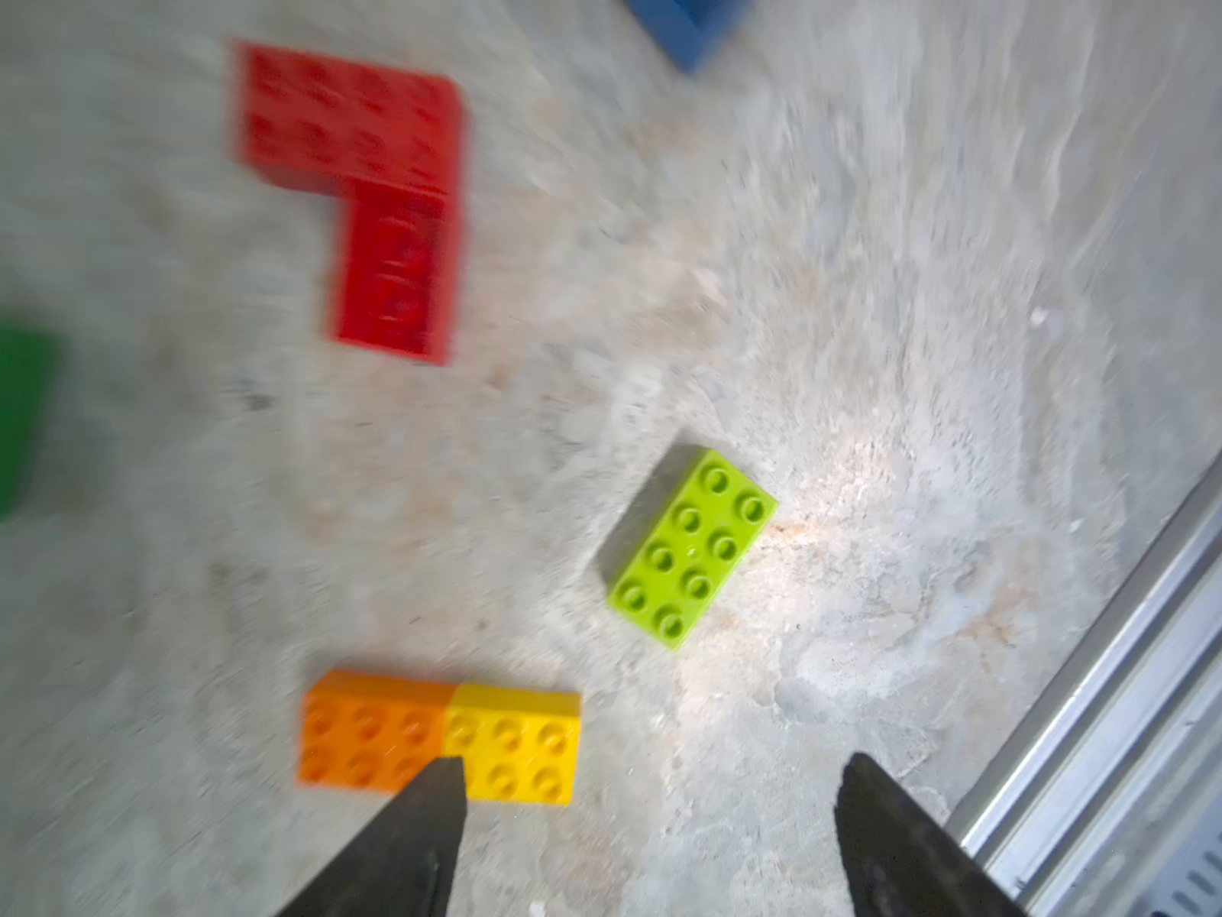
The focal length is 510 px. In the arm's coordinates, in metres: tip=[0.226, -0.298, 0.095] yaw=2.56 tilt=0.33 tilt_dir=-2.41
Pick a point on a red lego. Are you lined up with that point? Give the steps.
Red lego: pixel (383, 160)
Spot straight below the gripper: (630, 585)
Gap right in the picture ≈ -0.073 m
Gap up in the picture ≈ 0.131 m
Picture right, in the arm's axes = (cos(yaw), sin(yaw)) = (cos(2.56), sin(2.56)) = (-0.836, 0.549)
Picture up, in the arm's axes = (-sin(yaw), cos(yaw)) = (-0.549, -0.836)
Move = gap right × picture right + gap up × picture up = -0.073 × (-0.836, 0.549) + 0.131 × (-0.549, -0.836) = (-0.011, -0.150) m
Goal = tip + move = (0.226, -0.298) + (-0.011, -0.150) = (0.215, -0.448) m
Distance to move = √((-0.011)² + (-0.150)²) = 0.150 m
Lined up (within 0.02 m)? 0.150 ≥ 0.02, so no
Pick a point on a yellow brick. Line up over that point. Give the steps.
Yellow brick: pixel (512, 743)
Spot straight below the gripper: (630, 585)
Gap right in the picture ≈ -0.044 m
Gap up in the picture ≈ -0.050 m
Picture right, in the arm's axes = (cos(yaw), sin(yaw)) = (cos(2.56), sin(2.56)) = (-0.836, 0.549)
Picture up, in the arm's axes = (-sin(yaw), cos(yaw)) = (-0.549, -0.836)
Move = gap right × picture right + gap up × picture up = -0.044 × (-0.836, 0.549) + (-0.050) × (-0.549, -0.836) = (0.064, 0.018) m
Goal = tip + move = (0.226, -0.298) + (0.064, 0.018) = (0.290, -0.280) m
Distance to move = √(0.064² + 0.018²) = 0.066 m
Lined up before the move (within 0.02 m)? 0.066 ≥ 0.02, so no
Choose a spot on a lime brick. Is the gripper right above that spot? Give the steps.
Lime brick: pixel (688, 547)
Spot straight below the gripper: (630, 585)
Gap right in the picture ≈ 0.022 m
Gap up in the picture ≈ 0.012 m
Picture right, in the arm's axes = (cos(yaw), sin(yaw)) = (cos(2.56), sin(2.56)) = (-0.836, 0.549)
Picture up, in the arm's axes = (-sin(yaw), cos(yaw)) = (-0.549, -0.836)
Move = gap right × picture right + gap up × picture up = 0.022 × (-0.836, 0.549) + 0.012 × (-0.549, -0.836) = (-0.025, 0.002) m
Goal = tip + move = (0.226, -0.298) + (-0.025, 0.002) = (0.201, -0.296) m
Distance to move = √((-0.025)² + 0.002²) = 0.025 m
Lined up (within 0.02 m)? 0.025 ≥ 0.02, so no
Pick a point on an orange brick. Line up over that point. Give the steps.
Orange brick: pixel (370, 733)
Spot straight below the gripper: (630, 585)
Gap right in the picture ≈ -0.090 m
Gap up in the picture ≈ -0.041 m
Picture right, in the arm's axes = (cos(yaw), sin(yaw)) = (cos(2.56), sin(2.56)) = (-0.836, 0.549)
Picture up, in the arm's axes = (-sin(yaw), cos(yaw)) = (-0.549, -0.836)
Move = gap right × picture right + gap up × picture up = -0.090 × (-0.836, 0.549) + (-0.041) × (-0.549, -0.836) = (0.098, -0.015) m
Goal = tip + move = (0.226, -0.298) + (0.098, -0.015) = (0.324, -0.313) m
Distance to move = √(0.098² + (-0.015)²) = 0.099 m
Lined up before the move (within 0.02 m)? 0.099 ≥ 0.02, so no
